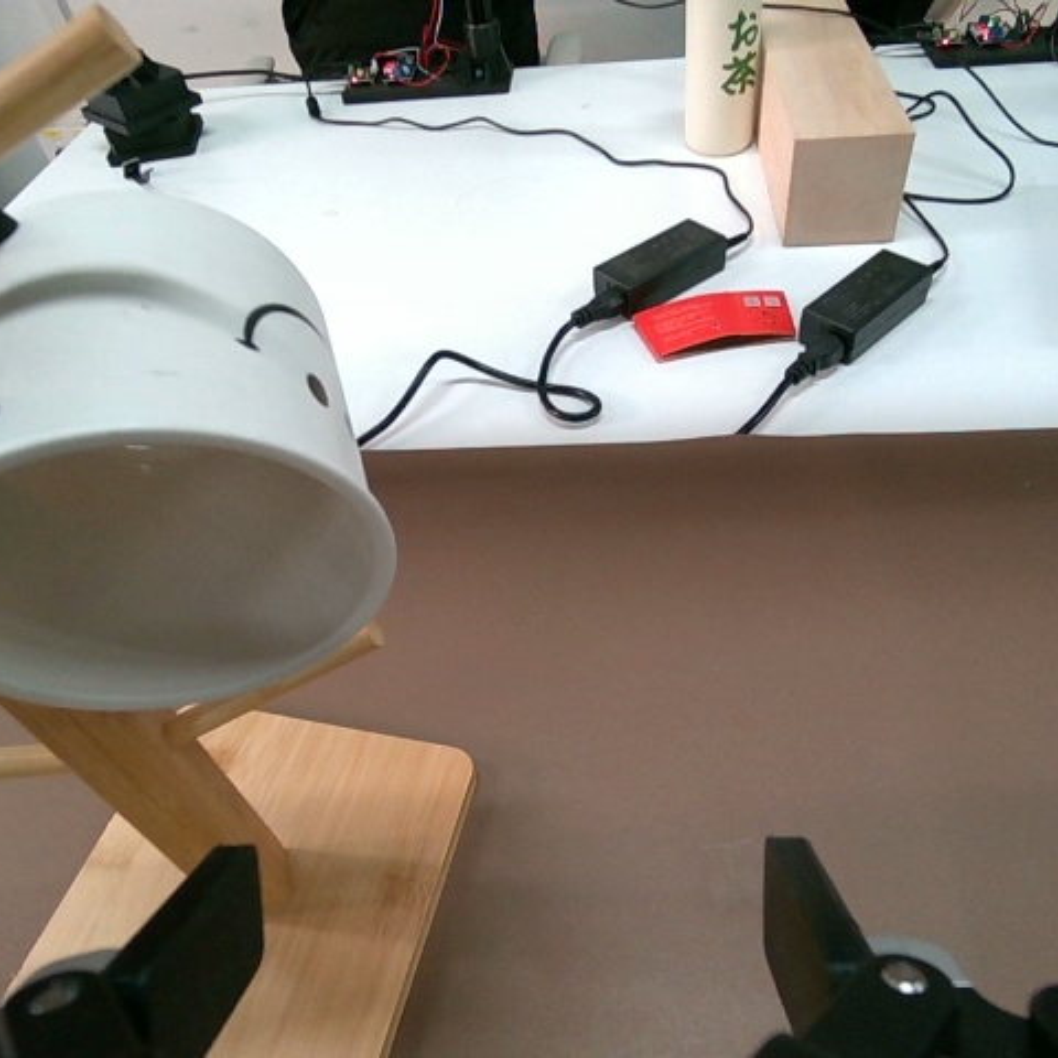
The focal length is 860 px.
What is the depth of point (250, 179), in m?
0.87
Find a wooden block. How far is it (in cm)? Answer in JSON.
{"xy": [836, 133], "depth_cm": 65.7}
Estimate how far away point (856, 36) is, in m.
0.78
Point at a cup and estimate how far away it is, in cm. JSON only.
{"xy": [124, 474], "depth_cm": 19.0}
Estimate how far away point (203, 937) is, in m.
0.13
